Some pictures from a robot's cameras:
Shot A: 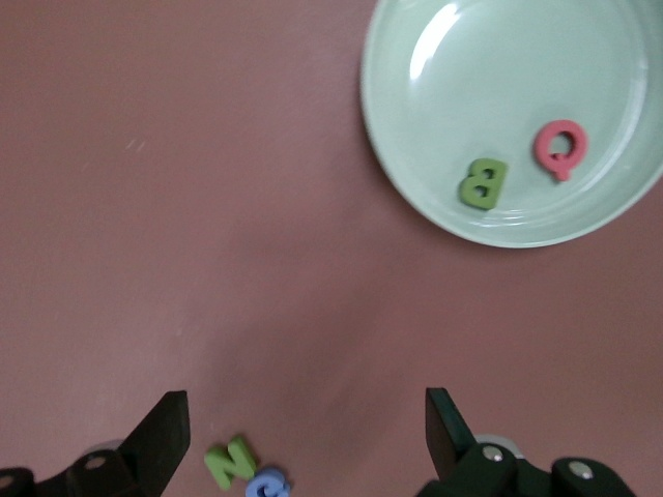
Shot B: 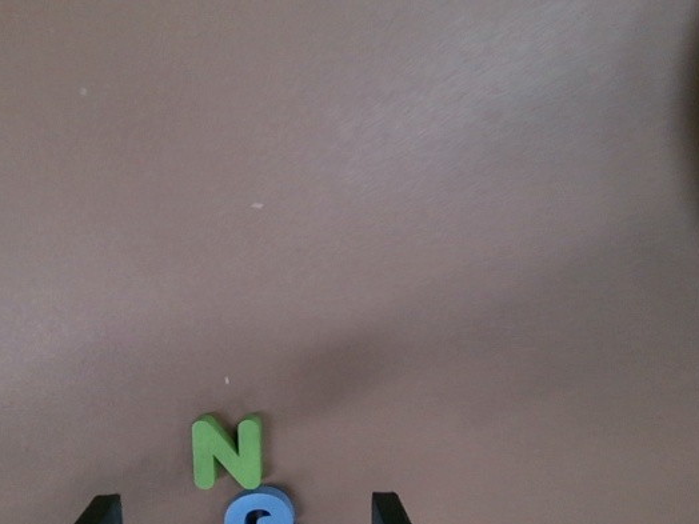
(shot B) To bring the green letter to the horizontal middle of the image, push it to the right.
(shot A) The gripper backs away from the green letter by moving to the left.
